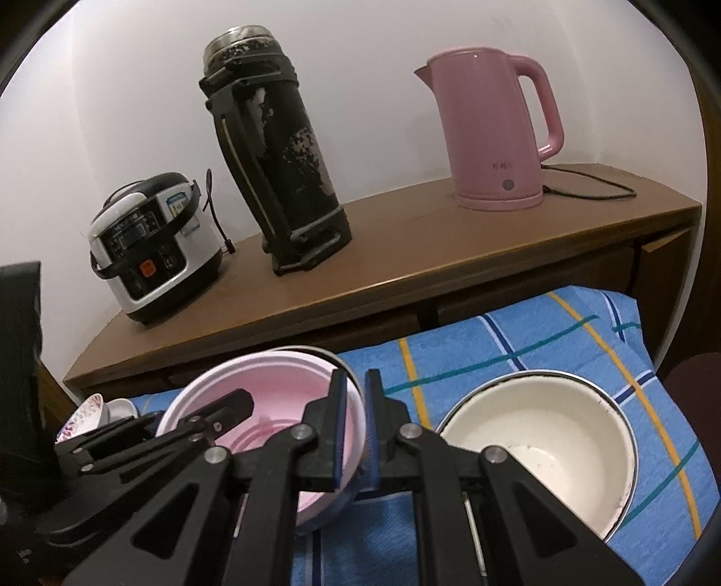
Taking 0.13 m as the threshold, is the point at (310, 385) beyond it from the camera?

yes

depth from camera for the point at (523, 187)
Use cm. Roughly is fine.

Close to 29 cm.

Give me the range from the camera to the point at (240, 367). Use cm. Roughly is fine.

Close to 17 cm.

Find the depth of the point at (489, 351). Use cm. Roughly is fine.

20 cm, roughly.

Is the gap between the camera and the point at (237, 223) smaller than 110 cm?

yes

